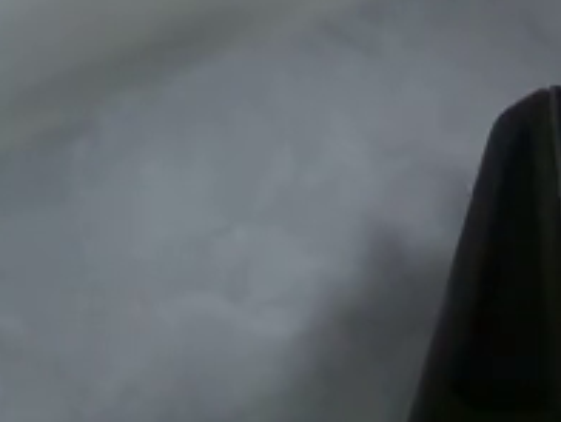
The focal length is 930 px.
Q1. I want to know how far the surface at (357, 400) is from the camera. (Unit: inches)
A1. I'd say 26.8 inches.

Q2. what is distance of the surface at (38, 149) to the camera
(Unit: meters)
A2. It's roughly 0.698 meters from the lens.

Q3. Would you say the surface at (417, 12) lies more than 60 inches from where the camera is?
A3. no

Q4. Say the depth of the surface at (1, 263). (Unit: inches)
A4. Approximately 27.7 inches.

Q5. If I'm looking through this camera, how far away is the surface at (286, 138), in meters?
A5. The camera is 0.688 meters from the surface at (286, 138).

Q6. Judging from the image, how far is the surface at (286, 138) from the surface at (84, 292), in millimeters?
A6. Around 175 millimeters.

